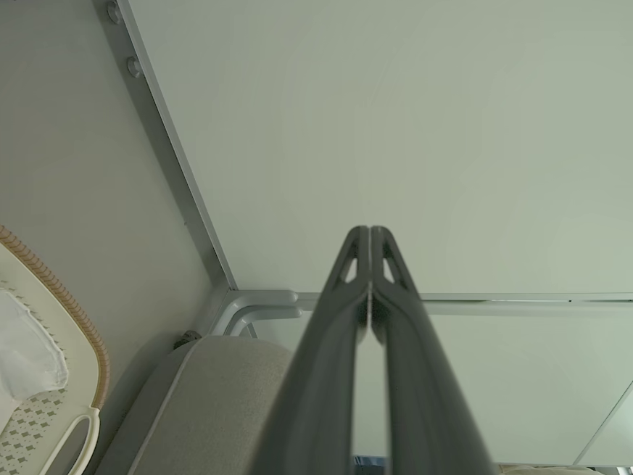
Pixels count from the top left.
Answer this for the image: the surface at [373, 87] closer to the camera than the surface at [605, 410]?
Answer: yes
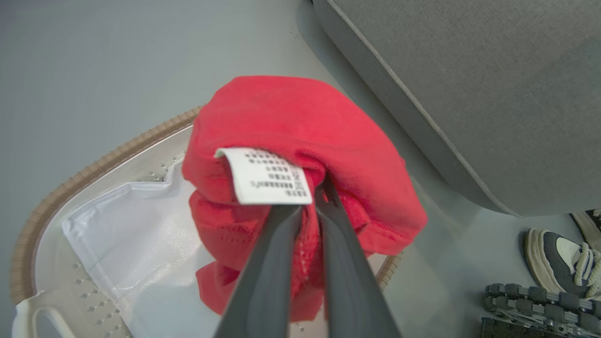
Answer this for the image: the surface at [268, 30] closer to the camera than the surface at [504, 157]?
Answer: no
